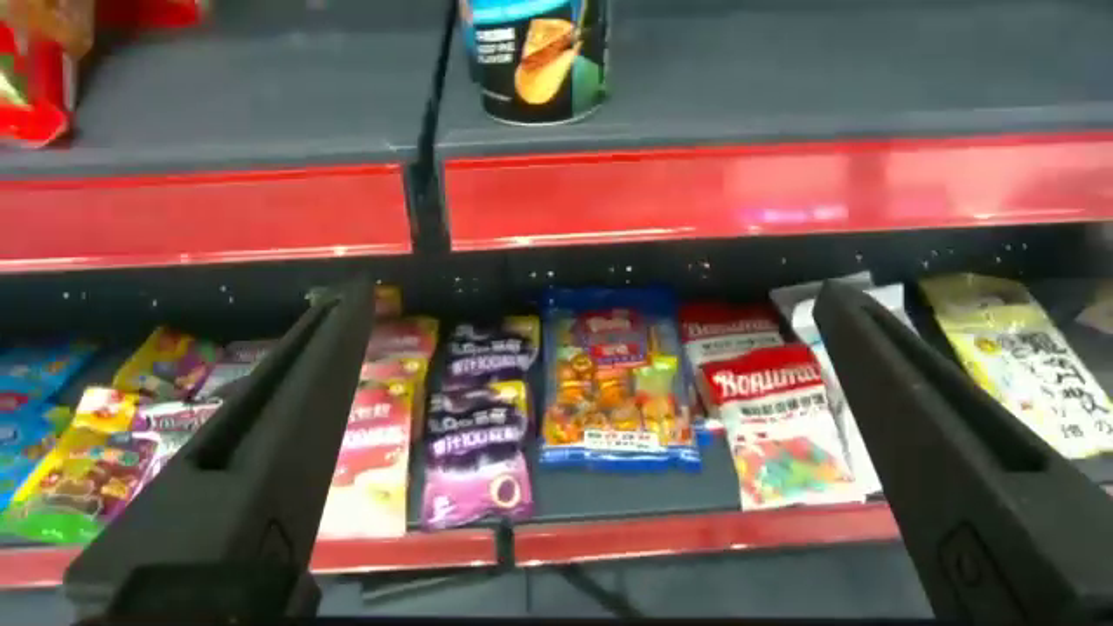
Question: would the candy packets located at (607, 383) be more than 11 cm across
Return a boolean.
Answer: true

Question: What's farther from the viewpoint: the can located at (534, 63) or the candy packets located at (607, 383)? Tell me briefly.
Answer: The candy packets sits farther back.

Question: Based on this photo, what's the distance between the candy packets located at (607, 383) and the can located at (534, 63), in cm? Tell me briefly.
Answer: About 41 cm apart.

